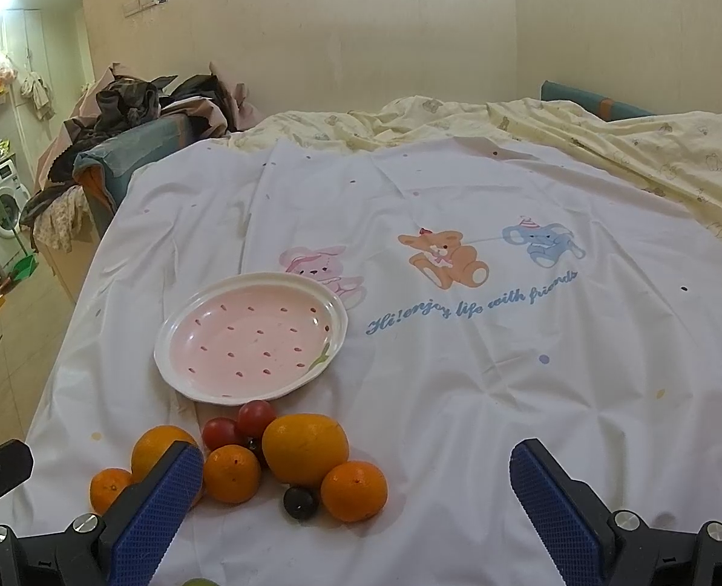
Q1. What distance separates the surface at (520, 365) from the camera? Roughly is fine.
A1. Along the camera's viewing axis, the surface at (520, 365) is 320 millimetres out.

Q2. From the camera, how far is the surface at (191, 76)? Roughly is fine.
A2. Looking through the camera, the surface at (191, 76) is about 1323 millimetres away.

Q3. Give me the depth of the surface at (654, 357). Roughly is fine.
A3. In this image, the depth of the surface at (654, 357) is roughly 275 millimetres.

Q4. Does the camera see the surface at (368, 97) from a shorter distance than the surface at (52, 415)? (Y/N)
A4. N

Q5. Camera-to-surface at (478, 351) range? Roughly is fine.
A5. The camera is separated from the surface at (478, 351) by 347 millimetres.

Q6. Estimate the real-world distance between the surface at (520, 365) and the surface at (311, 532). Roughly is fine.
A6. Going straight from the surface at (520, 365) to the surface at (311, 532) covers 233 millimetres.

